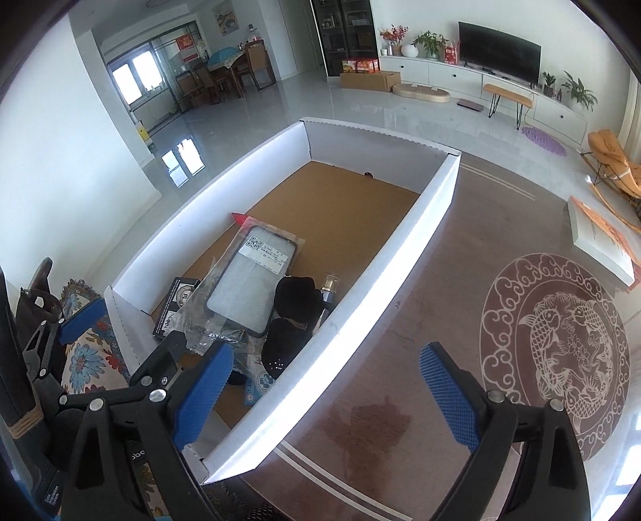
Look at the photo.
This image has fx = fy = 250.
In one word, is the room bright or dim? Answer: Bright
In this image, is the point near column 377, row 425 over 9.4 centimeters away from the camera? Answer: Yep
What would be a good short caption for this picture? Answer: Robot grippers beside an open box of items
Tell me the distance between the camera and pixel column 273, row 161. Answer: 42.3 centimeters
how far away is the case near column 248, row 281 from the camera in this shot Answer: 26.5 centimeters
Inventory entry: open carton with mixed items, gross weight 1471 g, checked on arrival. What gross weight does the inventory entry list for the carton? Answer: The entry lists a gross weight of 1471 g.
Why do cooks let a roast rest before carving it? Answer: To keep the juices in
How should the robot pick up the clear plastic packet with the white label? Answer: Gently pinch it by the edge
